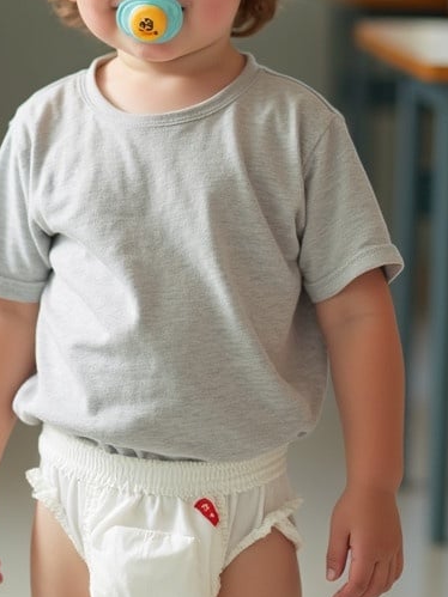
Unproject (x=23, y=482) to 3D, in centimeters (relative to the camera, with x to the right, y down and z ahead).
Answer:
(-32, 29, 268)

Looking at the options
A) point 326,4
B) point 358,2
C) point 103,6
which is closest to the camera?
point 103,6

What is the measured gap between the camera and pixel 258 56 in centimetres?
442

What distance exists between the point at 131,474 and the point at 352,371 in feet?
0.59

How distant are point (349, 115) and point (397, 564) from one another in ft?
9.21

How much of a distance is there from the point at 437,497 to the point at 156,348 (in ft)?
4.31

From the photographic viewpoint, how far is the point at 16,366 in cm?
132

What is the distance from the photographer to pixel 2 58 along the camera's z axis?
4458 mm

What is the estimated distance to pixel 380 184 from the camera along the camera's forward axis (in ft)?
14.7

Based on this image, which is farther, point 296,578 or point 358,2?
point 358,2

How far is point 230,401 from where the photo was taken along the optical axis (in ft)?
4.00

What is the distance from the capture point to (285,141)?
121 cm

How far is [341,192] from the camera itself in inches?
47.9

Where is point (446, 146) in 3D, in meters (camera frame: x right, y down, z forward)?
(0.32, -0.22, 2.42)

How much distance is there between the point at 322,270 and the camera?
1231 millimetres

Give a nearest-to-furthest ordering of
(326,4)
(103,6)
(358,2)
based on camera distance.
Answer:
(103,6) → (358,2) → (326,4)

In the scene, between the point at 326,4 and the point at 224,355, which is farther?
the point at 326,4

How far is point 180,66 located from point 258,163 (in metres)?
0.10

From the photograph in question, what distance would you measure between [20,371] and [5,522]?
120cm

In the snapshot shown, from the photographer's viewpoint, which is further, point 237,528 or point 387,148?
point 387,148

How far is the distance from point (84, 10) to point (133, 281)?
0.66 ft

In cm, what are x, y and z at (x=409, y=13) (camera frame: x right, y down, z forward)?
(41, -63, 372)

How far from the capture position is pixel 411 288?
269 cm
